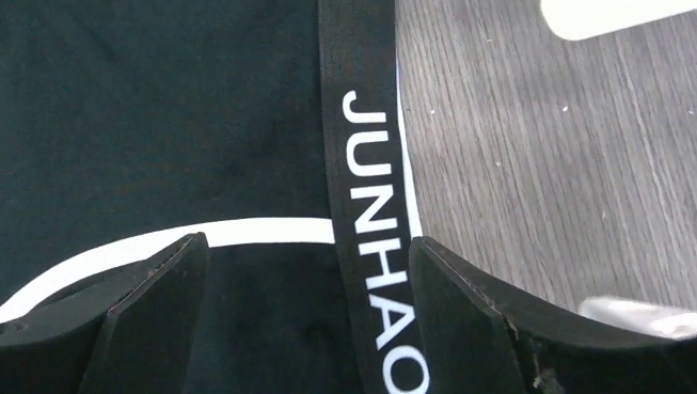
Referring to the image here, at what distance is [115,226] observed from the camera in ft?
0.561

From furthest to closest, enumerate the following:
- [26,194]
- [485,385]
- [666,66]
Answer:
[666,66]
[26,194]
[485,385]

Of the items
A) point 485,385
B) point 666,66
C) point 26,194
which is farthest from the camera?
point 666,66

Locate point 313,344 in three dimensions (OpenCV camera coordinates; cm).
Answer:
(-1.3, 5.5, 17.2)

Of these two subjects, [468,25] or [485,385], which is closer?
[485,385]

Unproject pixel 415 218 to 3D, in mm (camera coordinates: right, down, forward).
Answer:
(26, 8, 182)

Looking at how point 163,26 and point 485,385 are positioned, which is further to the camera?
point 163,26

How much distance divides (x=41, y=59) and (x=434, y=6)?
0.523 ft

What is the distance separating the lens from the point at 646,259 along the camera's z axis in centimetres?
18.7

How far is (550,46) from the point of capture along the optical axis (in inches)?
7.48

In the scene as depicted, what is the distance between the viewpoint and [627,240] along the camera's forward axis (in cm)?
18.7

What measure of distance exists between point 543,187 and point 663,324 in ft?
0.220

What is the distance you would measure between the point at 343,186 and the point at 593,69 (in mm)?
111

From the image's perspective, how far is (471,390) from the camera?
97 millimetres

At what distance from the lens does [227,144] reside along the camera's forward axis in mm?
177

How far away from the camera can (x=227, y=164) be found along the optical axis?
0.578ft

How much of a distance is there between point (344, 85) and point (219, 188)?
0.063m

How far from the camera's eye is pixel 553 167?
187 mm

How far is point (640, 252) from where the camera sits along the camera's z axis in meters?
0.187

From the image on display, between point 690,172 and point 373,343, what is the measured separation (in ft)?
0.463

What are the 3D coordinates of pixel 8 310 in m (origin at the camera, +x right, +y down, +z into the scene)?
(-0.128, 0.043, 0.164)

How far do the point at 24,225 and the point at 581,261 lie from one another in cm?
21.6
